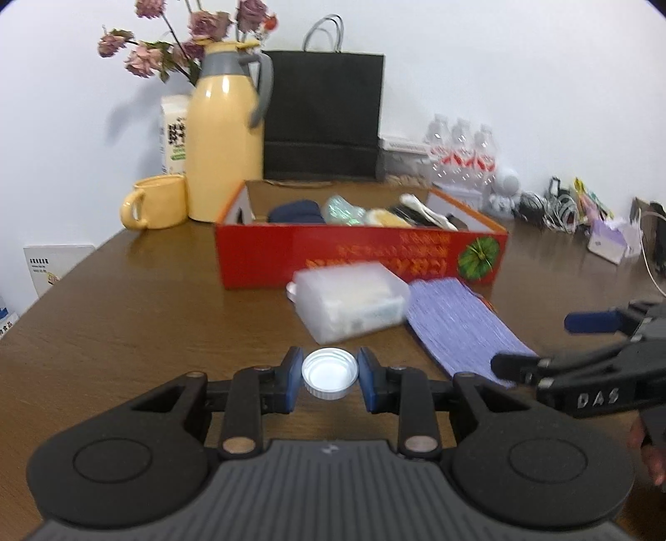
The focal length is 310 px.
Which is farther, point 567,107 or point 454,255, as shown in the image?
point 567,107

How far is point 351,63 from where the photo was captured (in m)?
0.504

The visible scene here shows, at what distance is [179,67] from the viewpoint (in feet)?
1.495

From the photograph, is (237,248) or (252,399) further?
(237,248)

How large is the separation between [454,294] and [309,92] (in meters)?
0.483

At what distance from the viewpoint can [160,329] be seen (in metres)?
0.242

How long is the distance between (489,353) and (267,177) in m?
0.531

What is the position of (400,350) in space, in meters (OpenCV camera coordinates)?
(0.056, 0.059, 0.244)

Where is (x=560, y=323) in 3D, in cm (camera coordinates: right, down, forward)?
(26.7, 5.2, 28.8)

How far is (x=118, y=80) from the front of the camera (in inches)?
21.68

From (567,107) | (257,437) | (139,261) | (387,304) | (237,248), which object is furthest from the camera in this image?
(567,107)

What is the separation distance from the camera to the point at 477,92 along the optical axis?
2.039 feet

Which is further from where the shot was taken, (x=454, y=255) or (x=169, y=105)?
(x=169, y=105)

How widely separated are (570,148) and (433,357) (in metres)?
0.904

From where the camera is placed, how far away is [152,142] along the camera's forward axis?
64.6 cm

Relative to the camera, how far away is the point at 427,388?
0.086 metres

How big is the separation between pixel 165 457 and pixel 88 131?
970 mm

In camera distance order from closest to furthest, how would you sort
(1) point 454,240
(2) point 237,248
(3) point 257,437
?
(3) point 257,437 → (2) point 237,248 → (1) point 454,240

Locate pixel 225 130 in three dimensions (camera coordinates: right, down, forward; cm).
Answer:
(-16.6, -23.1, 42.7)

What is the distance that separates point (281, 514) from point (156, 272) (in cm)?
35.9

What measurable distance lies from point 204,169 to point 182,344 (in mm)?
329

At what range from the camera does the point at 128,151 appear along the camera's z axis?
64.8cm

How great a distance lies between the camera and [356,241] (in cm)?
30.1
